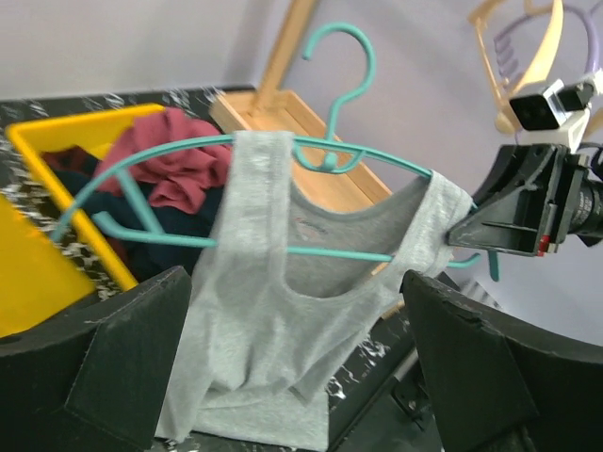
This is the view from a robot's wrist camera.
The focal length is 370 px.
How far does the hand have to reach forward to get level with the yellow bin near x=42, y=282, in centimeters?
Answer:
The axial distance from the jaws to the yellow bin near x=42, y=282 is 15.9 cm.
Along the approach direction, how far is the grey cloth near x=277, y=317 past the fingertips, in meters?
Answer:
The remaining forward travel before the fingers are even with the grey cloth near x=277, y=317 is 0.081 m.
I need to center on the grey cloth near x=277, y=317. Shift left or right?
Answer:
Relative to the end effector, the grey cloth near x=277, y=317 falls on the left.
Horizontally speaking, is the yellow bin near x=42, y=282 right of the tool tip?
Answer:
No.
